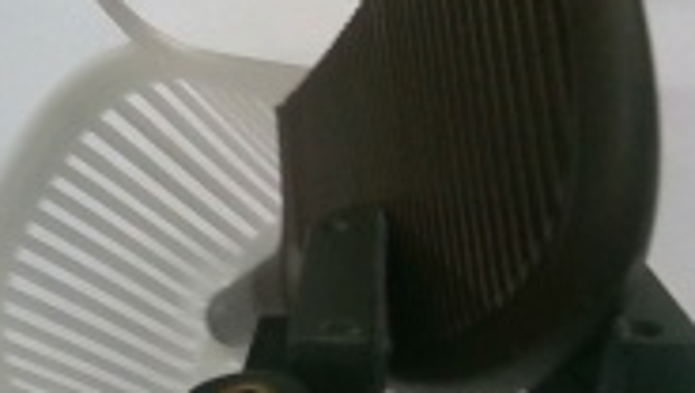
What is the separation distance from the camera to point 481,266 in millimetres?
86

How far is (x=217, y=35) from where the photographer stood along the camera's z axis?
0.36 metres

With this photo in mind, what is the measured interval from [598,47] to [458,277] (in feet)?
0.10

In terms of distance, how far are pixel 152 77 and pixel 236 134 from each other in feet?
0.09

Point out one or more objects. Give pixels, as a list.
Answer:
- dark comb (489, 103)

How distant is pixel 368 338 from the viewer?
7.7cm

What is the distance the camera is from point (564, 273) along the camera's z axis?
75 mm

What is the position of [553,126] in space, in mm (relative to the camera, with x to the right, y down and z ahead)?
(19, -6, 75)

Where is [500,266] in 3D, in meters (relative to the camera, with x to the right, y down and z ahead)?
(0.016, 0.007, 0.083)

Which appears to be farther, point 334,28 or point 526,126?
point 334,28

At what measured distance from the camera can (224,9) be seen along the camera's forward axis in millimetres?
363

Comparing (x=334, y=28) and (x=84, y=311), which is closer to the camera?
(x=84, y=311)

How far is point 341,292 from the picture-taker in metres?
0.09

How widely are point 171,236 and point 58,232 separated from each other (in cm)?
3.5

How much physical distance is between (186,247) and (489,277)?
172 millimetres

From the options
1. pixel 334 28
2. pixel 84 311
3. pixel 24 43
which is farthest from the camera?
pixel 24 43

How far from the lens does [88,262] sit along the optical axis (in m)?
0.22

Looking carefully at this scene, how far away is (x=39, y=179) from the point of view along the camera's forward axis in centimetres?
21.2
